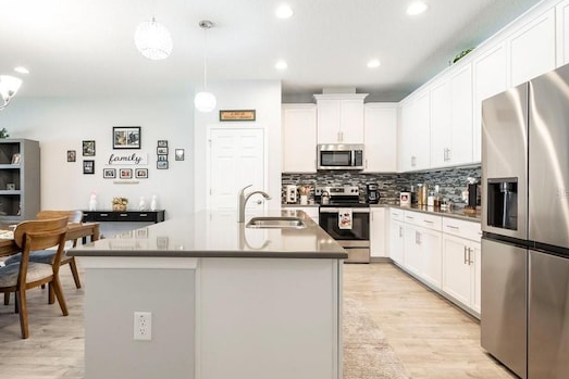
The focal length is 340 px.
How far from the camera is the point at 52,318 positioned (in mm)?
2798

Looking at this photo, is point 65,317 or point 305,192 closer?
point 65,317

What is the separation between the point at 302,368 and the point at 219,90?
14.2 ft

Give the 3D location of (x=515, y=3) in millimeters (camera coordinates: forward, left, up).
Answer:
(3129, -1973, 1600)

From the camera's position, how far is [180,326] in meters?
1.33

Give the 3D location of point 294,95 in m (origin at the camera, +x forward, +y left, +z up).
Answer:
(5.79, -0.15, 1.58)

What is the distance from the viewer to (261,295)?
1348mm

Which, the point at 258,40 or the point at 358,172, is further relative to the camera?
the point at 358,172

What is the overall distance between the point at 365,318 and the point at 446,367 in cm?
83

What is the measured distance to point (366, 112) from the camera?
5.40 m

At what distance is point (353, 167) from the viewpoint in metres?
5.29

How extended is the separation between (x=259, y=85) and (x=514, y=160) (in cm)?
359

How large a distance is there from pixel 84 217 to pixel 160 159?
1.54 m

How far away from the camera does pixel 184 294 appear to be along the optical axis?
1.34m

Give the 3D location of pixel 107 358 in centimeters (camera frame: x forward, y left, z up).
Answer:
(131, 70, -67)

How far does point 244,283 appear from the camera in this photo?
1.35 meters

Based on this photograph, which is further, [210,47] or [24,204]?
[24,204]

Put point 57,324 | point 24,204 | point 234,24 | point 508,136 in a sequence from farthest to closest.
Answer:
point 24,204 > point 234,24 > point 57,324 > point 508,136

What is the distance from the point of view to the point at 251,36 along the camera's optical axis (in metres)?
3.51

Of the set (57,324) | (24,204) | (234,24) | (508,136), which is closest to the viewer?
(508,136)

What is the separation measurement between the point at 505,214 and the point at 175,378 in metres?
2.09

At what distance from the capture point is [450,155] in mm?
3846

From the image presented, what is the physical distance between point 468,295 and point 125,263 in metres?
2.87
